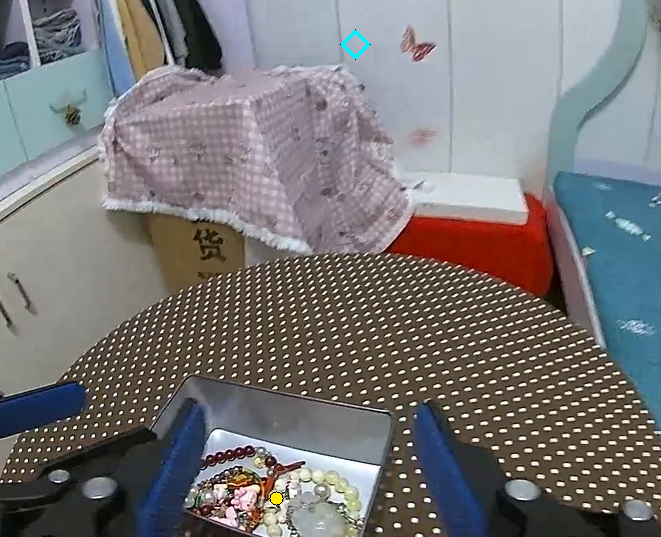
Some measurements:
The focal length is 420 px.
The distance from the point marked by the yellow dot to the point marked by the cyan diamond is 1.497 m.
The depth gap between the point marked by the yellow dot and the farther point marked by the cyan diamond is 1.130 m.
